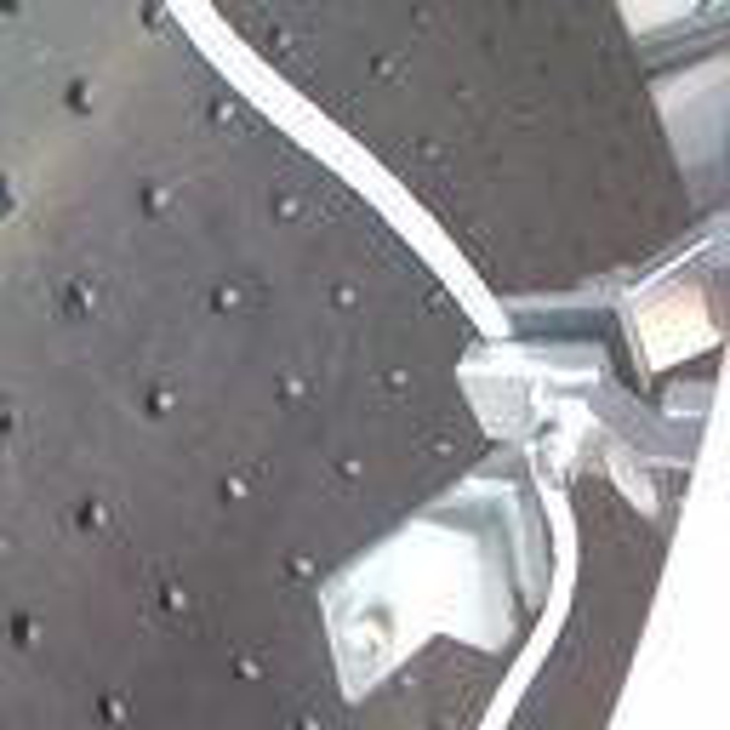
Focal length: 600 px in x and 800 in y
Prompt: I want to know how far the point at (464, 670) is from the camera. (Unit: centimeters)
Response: The depth is 18.9 cm.

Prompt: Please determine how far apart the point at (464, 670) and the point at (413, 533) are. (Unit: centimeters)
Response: 4.7 cm or so.

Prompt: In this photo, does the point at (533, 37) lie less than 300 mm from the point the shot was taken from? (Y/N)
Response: Y.

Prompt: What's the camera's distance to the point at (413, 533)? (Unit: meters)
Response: It's about 0.172 m away.

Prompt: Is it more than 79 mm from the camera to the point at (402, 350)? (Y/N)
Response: Y.

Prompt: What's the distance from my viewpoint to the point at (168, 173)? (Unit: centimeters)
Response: Somewhere near 13.1 cm.

